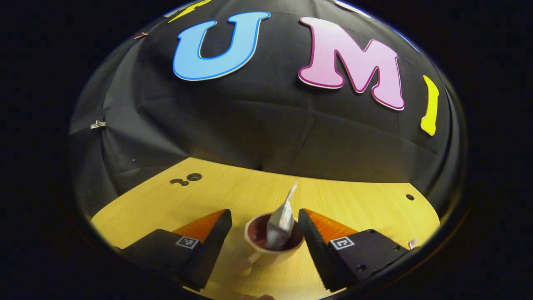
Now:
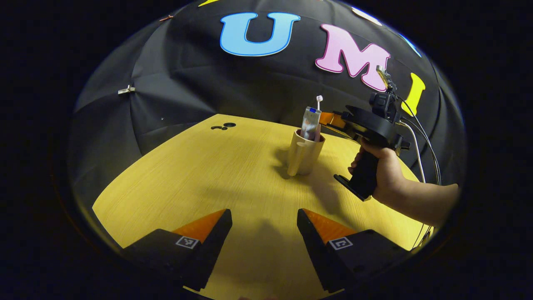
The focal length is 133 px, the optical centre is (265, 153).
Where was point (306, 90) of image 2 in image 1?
[289, 124]
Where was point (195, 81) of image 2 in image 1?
[159, 117]
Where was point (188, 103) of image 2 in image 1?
[155, 144]
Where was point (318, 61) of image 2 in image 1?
[303, 72]
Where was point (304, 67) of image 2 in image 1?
[283, 87]
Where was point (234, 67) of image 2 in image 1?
[193, 99]
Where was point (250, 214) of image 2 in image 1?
out of view
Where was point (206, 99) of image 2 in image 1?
[174, 139]
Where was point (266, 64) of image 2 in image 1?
[229, 89]
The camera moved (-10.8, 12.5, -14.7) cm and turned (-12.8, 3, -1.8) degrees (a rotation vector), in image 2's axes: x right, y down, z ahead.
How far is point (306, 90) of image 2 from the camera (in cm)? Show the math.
In image 1: (289, 124)
Lens distortion: too large to triangulate
Estimated depth ≈ 45.9 cm
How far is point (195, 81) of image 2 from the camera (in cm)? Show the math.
In image 1: (159, 117)
Lens distortion: too large to triangulate
Estimated depth ≈ 46.3 cm
